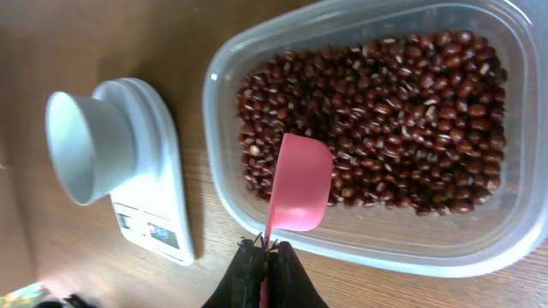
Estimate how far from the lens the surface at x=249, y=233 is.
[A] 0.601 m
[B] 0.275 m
[B] 0.275 m
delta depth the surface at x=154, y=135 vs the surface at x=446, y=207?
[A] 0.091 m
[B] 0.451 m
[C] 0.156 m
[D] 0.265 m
[C] 0.156 m
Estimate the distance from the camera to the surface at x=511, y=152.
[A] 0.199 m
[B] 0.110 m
[B] 0.110 m
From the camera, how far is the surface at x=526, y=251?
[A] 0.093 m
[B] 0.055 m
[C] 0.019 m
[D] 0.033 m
[A] 0.093 m
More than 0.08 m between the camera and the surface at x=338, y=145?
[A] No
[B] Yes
[B] Yes
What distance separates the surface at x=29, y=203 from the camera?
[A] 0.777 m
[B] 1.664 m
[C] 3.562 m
[A] 0.777 m
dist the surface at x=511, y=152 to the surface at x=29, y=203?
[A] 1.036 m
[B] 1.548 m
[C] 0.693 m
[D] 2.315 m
[A] 1.036 m
